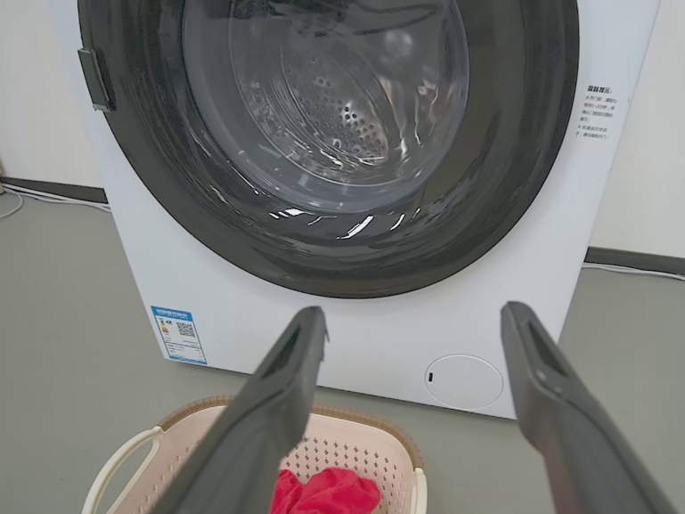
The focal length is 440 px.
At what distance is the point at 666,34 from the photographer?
625 mm

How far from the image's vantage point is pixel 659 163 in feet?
2.416

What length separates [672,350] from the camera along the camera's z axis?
0.715 metres

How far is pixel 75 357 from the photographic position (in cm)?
83.5

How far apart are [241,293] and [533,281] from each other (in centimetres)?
38.2

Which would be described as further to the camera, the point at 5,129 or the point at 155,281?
the point at 5,129

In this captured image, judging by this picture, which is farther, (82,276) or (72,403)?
(82,276)

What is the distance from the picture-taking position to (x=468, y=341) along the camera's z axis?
558 mm

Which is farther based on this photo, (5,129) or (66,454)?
(5,129)

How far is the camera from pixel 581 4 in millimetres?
335

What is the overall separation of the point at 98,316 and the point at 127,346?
0.411ft

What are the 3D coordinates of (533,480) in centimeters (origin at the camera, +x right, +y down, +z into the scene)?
(25.0, 29.5, 55.2)

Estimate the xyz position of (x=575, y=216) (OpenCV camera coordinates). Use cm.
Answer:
(24.4, -4.2, 42.9)

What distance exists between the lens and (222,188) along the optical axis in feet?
1.767

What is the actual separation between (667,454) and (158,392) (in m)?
0.774

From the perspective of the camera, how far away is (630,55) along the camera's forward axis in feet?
1.130

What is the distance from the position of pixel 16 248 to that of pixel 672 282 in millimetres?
1540

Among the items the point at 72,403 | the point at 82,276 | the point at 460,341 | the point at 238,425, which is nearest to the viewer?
the point at 238,425

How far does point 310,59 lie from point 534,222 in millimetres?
301

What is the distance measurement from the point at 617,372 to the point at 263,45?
0.725m

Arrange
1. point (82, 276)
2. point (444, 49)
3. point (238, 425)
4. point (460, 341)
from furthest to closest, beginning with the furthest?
1. point (82, 276)
2. point (460, 341)
3. point (444, 49)
4. point (238, 425)

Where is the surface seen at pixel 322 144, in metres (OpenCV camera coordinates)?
(-0.023, -0.132, 0.522)

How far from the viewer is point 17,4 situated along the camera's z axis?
103.2cm
